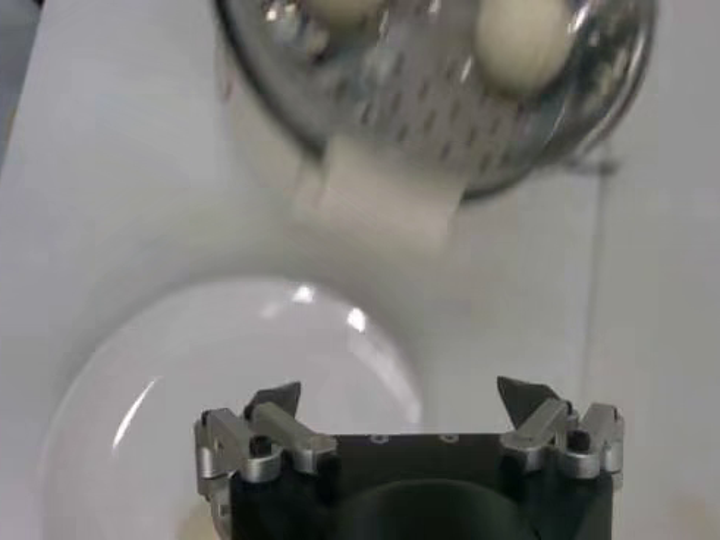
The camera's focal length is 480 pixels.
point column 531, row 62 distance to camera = 335 mm
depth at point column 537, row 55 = 331 mm
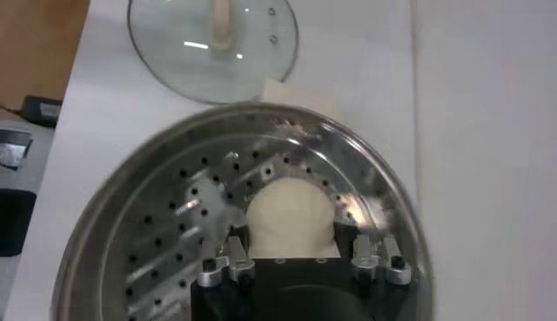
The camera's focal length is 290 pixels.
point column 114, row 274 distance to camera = 251 mm
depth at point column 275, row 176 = 317 mm
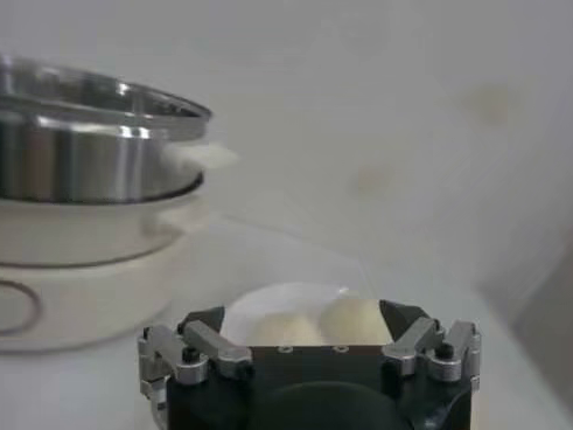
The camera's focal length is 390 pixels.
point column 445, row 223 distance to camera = 704 mm
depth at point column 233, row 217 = 722 mm
